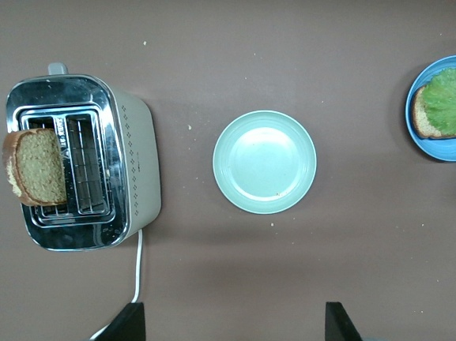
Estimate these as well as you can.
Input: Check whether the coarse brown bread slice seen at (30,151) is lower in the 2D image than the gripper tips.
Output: nope
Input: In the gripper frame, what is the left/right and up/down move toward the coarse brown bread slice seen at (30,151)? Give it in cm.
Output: left 28.3 cm, then up 9.5 cm
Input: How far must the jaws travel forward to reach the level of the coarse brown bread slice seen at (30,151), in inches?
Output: 9.4 in
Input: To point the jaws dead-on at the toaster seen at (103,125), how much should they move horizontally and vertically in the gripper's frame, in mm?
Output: left 200 mm, then up 132 mm
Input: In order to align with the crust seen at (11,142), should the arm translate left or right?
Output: left
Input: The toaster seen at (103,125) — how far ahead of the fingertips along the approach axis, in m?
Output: 0.266 m
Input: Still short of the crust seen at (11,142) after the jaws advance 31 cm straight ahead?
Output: nope
